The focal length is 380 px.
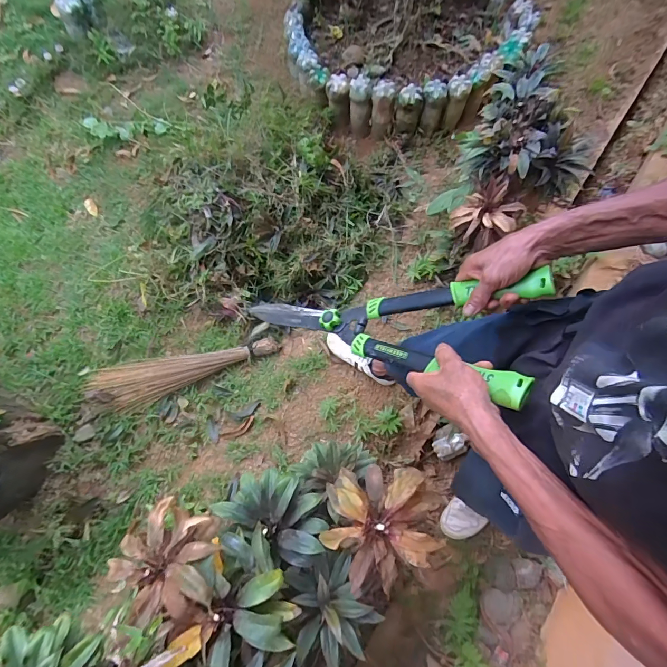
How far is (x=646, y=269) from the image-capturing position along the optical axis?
394mm

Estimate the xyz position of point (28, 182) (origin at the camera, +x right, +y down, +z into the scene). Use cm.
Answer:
(-128.7, -63.6, 160.8)

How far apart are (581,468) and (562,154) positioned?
2.675ft

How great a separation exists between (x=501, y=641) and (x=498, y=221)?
3.654 feet

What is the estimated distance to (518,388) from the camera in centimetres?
41.2

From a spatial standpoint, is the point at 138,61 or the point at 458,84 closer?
the point at 458,84

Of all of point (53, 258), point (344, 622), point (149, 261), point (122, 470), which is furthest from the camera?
point (53, 258)

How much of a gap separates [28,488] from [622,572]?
1.393 metres

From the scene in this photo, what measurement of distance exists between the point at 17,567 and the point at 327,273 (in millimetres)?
1246

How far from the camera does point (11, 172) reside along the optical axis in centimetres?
160.5

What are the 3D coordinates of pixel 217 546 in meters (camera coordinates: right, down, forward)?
(-0.179, 0.327, 0.584)

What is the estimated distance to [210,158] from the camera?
1.284 m

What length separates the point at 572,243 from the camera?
44.1 cm

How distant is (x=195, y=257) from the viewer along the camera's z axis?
1.295 meters

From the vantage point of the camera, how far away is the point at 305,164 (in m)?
1.310

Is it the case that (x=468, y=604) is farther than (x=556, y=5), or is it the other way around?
(x=556, y=5)

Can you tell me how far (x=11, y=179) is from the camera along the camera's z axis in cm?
160.0

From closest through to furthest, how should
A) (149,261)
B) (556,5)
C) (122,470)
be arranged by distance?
(122,470)
(149,261)
(556,5)

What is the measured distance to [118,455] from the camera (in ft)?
4.004

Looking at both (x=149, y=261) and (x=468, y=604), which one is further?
(x=149, y=261)

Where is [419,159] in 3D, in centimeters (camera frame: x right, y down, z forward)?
(35.9, -72.3, 158.4)

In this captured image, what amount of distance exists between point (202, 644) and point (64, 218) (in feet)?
5.331

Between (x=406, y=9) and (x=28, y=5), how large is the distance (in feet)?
6.188
